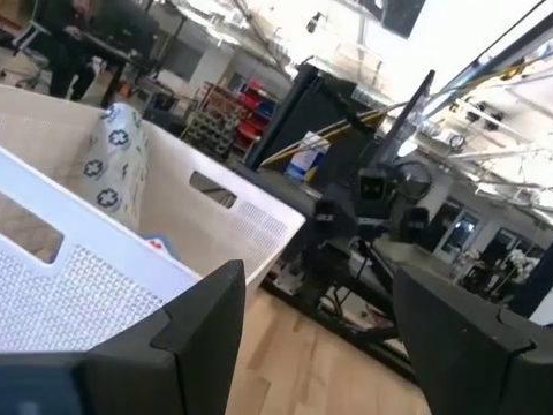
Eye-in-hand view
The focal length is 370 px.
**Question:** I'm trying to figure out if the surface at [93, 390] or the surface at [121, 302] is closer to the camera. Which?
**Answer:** the surface at [93, 390]

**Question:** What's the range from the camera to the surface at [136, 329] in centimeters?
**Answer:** 6.6 centimeters

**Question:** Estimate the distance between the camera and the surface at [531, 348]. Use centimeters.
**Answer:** 5.8 centimeters

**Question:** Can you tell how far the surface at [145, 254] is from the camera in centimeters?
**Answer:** 21.2 centimeters

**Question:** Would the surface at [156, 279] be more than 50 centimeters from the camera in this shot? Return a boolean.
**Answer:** false

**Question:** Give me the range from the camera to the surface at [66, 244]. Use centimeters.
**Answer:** 22.4 centimeters

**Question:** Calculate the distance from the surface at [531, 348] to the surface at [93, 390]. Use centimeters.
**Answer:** 6.3 centimeters

